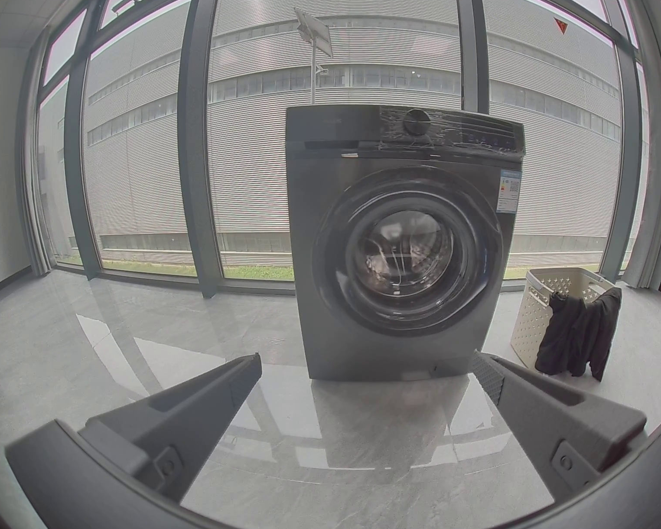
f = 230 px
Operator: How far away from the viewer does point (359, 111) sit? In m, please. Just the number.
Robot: 0.413
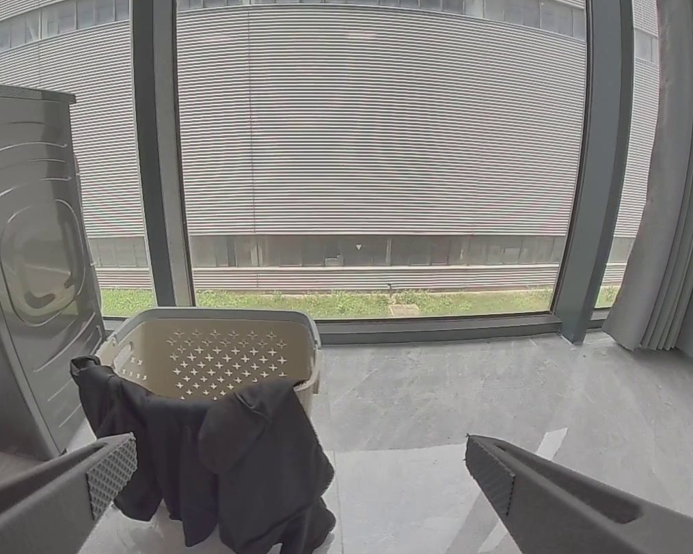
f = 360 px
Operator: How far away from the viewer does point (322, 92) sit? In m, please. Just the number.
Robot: 0.993
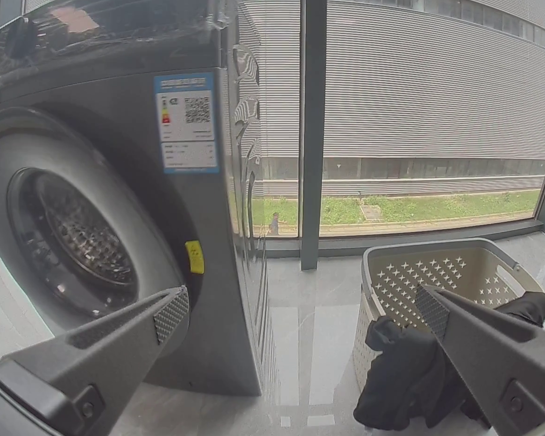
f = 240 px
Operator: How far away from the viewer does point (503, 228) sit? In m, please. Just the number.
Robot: 1.002
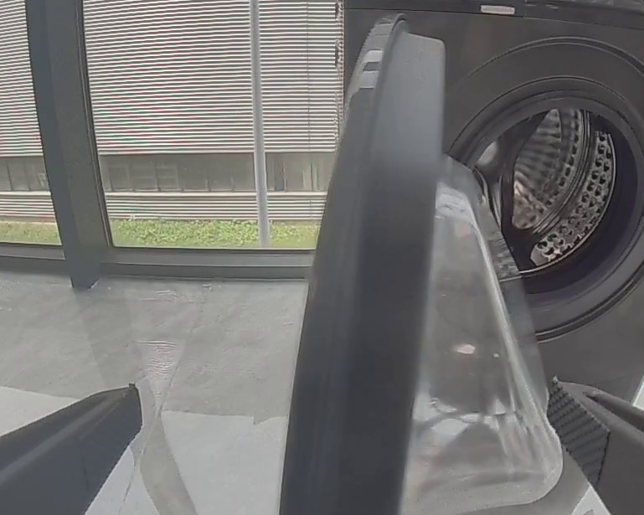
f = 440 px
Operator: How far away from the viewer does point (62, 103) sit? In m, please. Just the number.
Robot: 0.991
